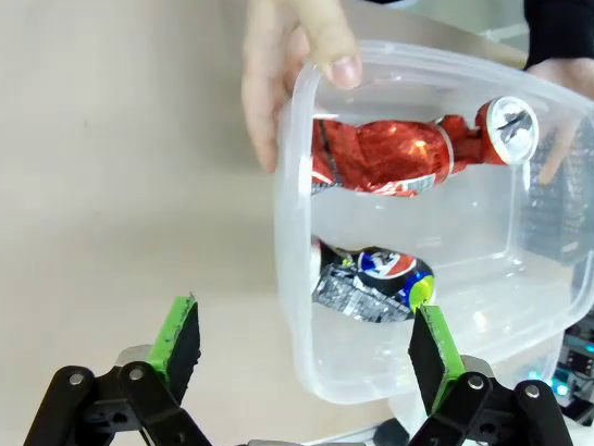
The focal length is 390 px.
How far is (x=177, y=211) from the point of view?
1.303 ft

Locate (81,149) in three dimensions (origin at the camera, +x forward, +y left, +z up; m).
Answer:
(0.351, 0.217, 0.073)

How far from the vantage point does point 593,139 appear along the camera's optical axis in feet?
0.988

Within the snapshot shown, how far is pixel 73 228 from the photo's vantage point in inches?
14.10

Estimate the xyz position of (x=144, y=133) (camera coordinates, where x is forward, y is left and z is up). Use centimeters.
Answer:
(37.2, 15.5, 9.1)

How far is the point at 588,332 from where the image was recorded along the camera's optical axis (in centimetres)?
143.3

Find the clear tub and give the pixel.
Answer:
(289, 221)

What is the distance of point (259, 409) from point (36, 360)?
28.0cm

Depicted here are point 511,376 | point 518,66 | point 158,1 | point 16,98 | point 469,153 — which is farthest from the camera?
point 511,376

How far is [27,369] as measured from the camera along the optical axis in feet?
1.155

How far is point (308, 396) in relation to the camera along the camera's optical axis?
490 millimetres

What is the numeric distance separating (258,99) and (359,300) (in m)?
0.158

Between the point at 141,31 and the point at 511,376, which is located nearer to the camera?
the point at 141,31

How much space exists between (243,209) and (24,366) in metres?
0.315

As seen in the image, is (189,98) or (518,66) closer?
(189,98)

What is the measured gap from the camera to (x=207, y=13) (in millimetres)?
376

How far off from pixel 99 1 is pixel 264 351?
0.441 meters

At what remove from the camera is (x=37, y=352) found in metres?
0.355
